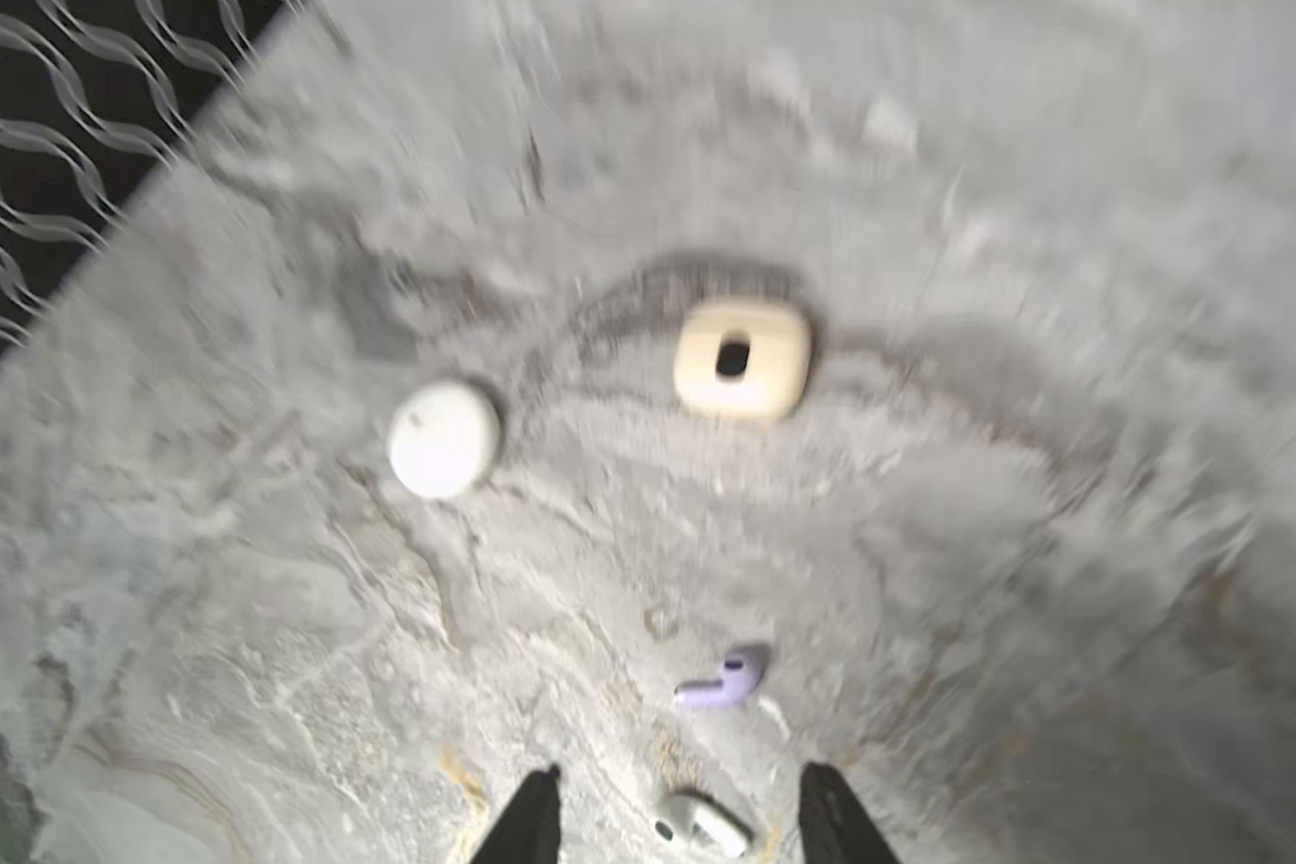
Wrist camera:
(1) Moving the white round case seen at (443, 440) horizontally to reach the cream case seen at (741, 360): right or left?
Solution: right
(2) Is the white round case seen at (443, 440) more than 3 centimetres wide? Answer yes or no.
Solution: yes
